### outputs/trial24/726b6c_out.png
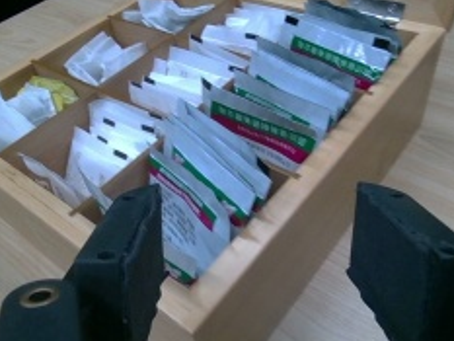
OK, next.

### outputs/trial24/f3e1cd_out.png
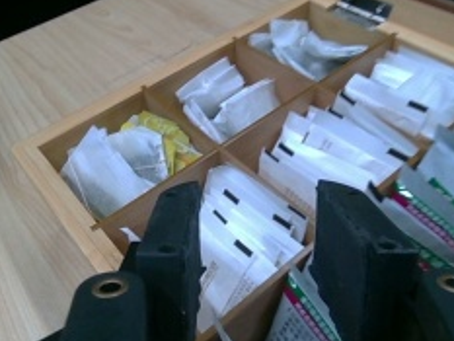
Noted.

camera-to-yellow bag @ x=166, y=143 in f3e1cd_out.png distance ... 22cm
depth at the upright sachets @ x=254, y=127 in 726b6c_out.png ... 21cm
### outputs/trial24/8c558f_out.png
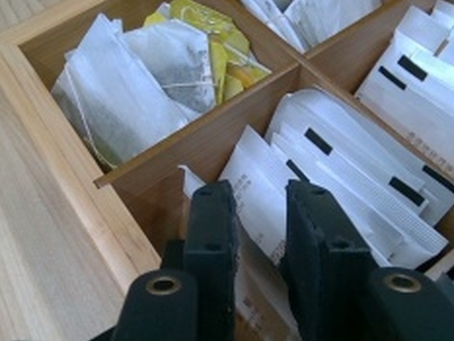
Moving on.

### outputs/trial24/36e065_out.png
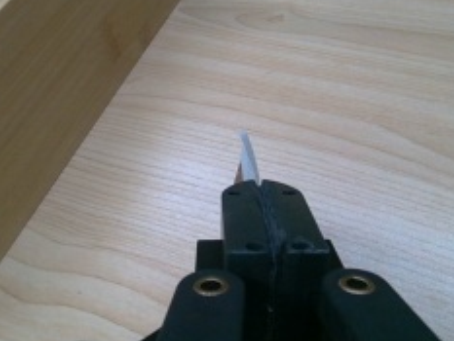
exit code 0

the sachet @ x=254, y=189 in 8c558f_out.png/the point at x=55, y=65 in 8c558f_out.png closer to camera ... the sachet @ x=254, y=189 in 8c558f_out.png
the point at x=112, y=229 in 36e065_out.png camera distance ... 18cm
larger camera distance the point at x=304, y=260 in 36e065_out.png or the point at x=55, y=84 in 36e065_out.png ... the point at x=55, y=84 in 36e065_out.png
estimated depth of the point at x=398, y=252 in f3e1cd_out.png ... 7cm
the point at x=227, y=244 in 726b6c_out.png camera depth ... 16cm
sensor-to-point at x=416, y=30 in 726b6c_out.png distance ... 26cm
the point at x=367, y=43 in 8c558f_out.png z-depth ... 14cm
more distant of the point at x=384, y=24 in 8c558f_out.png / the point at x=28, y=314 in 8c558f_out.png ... the point at x=28, y=314 in 8c558f_out.png
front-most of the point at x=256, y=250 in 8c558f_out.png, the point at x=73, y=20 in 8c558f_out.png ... the point at x=256, y=250 in 8c558f_out.png
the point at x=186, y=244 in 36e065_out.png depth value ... 17cm
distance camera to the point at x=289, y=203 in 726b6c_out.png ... 17cm
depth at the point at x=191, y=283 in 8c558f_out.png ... 7cm
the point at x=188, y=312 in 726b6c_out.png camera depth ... 14cm
